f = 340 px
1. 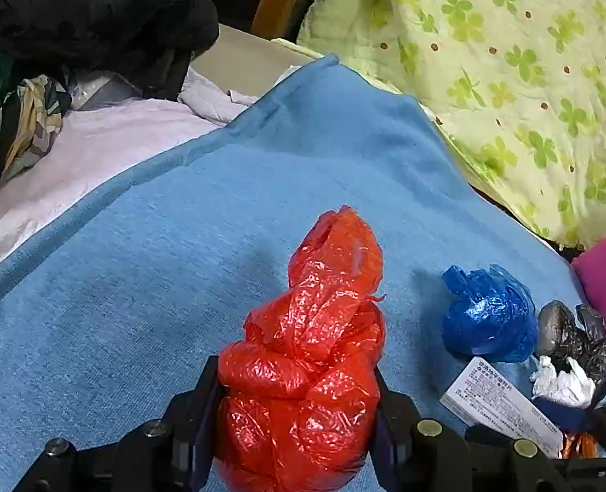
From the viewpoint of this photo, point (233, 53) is fifty centimetres away.
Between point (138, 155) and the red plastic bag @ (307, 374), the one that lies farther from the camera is point (138, 155).
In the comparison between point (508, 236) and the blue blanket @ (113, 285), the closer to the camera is the blue blanket @ (113, 285).
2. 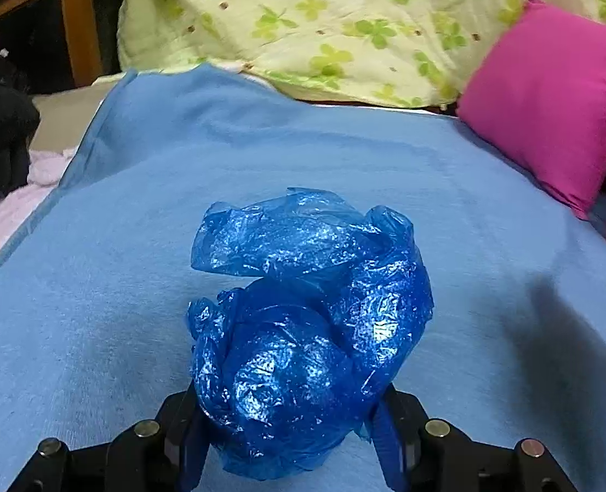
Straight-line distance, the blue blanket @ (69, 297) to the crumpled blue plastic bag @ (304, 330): twenty-four centimetres.
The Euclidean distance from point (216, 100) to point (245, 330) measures forty-nine centimetres.
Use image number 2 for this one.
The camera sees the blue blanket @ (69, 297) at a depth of twenty-three centimetres.
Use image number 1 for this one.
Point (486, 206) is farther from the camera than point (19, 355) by forty-two centimetres.
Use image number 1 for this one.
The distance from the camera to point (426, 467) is six centimetres.
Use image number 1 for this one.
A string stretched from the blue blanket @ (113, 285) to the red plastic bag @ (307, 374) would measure fourteen centimetres.
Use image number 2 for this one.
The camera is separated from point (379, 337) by nine centimetres.
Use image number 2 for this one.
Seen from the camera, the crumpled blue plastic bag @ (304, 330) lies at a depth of nine centimetres.
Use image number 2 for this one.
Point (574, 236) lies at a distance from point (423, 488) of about forty centimetres.
